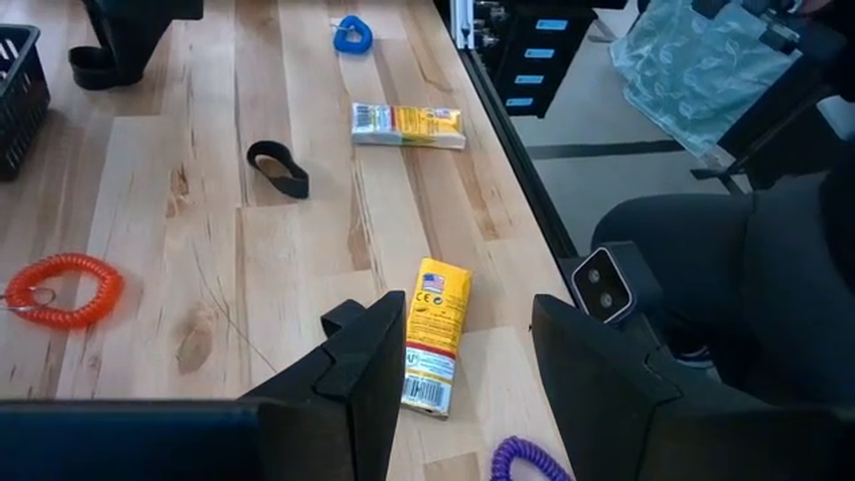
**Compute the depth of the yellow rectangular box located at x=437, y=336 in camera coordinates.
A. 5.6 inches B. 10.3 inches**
B

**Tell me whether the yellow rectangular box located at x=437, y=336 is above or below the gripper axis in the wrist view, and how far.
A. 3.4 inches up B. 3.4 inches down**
B

